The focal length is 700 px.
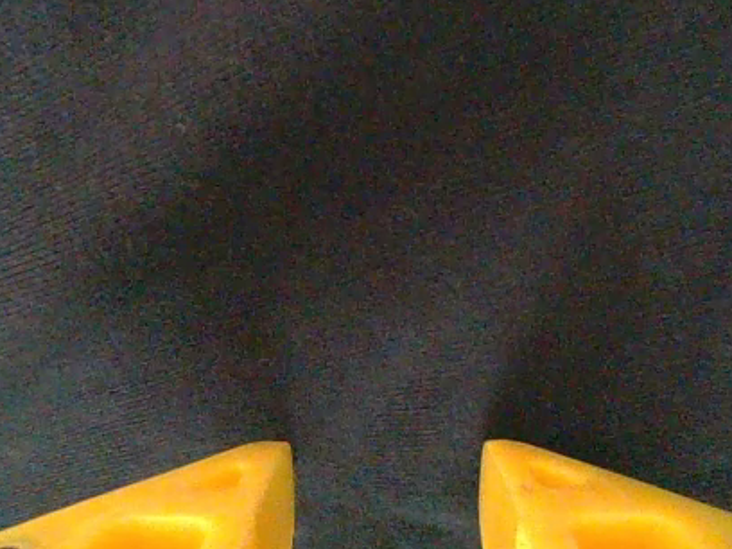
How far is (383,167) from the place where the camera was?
0.270 ft

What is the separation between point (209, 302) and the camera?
97 mm

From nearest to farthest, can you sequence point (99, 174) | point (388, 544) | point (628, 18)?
point (628, 18) < point (99, 174) < point (388, 544)

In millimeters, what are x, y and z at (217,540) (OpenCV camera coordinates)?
(-14, 25, 68)

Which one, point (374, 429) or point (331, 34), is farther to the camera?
point (374, 429)

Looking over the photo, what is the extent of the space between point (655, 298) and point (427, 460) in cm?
4.1

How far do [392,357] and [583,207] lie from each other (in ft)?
0.109

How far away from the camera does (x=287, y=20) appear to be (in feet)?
0.245

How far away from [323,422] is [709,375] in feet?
0.175

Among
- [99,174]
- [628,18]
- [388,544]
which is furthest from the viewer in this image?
[388,544]

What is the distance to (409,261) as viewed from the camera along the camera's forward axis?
8.8 cm

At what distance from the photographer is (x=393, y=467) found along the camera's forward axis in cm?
10.8

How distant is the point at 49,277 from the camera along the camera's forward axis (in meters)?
0.100

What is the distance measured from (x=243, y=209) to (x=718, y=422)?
69 millimetres

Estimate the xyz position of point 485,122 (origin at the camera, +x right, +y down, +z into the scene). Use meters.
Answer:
(0.013, -0.017, 0.077)

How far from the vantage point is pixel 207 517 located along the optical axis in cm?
7.3

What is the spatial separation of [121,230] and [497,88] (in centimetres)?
5.2

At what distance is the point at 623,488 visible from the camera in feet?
0.250

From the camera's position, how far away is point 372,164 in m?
0.082

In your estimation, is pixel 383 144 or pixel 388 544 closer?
pixel 383 144

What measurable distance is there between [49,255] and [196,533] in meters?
0.047

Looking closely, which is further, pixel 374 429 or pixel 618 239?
pixel 374 429

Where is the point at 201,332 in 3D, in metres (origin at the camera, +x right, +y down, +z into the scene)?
(-0.023, 0.008, 0.100)
